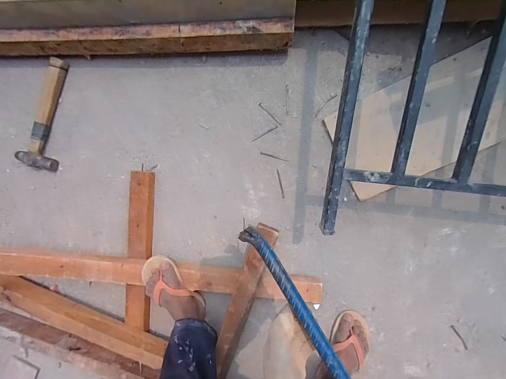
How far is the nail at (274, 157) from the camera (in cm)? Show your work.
Edge pixels: (259, 152), (288, 161)
Real size ≈ 7.9 cm
Apparent size = √((288 - 259)² + (161 - 152)²) = 30 px
Focal length ≈ 260 px
Depth = focal length × real size / apparent size = 260 × 7.9 / 30 = 68.5 cm
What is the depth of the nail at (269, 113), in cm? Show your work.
Edge pixels: (258, 103), (281, 125)
Real size ≈ 8.4 cm
Apparent size = √((281 - 258)² + (125 - 103)²) = 32 px
Depth = focal length × real size / apparent size = 260 × 8.4 / 32 = 68.2 cm
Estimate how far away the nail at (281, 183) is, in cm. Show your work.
Edge pixels: (277, 169), (283, 198)
Real size ≈ 8.2 cm
Apparent size = √((283 - 277)² + (198 - 169)²) = 30 px
Depth = focal length × real size / apparent size = 260 × 8.2 / 30 = 71.1 cm
